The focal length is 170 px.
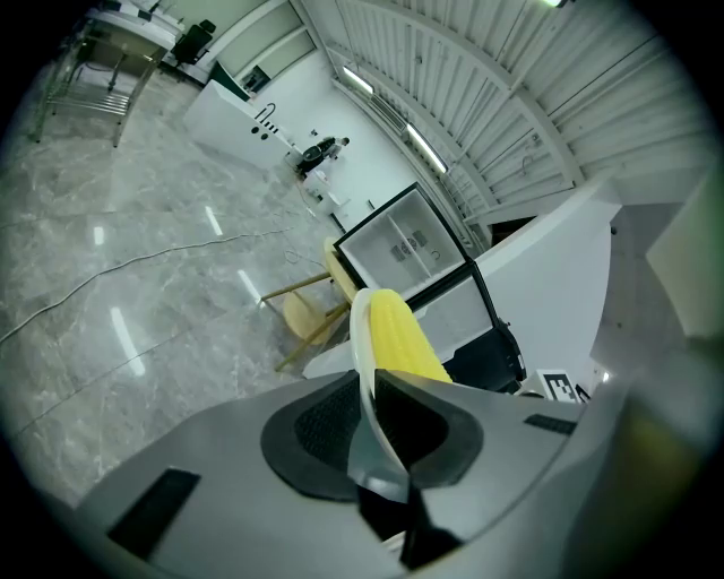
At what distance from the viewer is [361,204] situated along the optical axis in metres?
3.914

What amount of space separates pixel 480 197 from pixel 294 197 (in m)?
3.351

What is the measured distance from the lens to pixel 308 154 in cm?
327.8

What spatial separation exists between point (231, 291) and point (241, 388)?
0.595m

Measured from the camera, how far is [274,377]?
2.912 ft

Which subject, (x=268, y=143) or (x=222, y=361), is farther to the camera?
(x=268, y=143)

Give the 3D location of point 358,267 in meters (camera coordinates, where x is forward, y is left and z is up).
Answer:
(0.787, 0.030, 0.102)

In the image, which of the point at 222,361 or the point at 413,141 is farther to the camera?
the point at 413,141

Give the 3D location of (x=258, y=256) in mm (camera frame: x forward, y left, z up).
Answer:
(1302, 901, 282)

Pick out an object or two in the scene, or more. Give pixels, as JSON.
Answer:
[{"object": "small round white plate", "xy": [358, 335]}]

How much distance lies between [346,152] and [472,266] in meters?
4.726

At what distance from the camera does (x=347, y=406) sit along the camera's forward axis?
0.093m

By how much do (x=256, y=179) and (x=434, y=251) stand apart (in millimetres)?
2459

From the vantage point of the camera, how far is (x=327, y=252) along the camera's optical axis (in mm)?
726

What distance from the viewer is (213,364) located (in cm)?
62.8

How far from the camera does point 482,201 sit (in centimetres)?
257.1

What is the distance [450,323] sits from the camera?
0.735 metres

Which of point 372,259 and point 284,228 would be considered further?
point 284,228
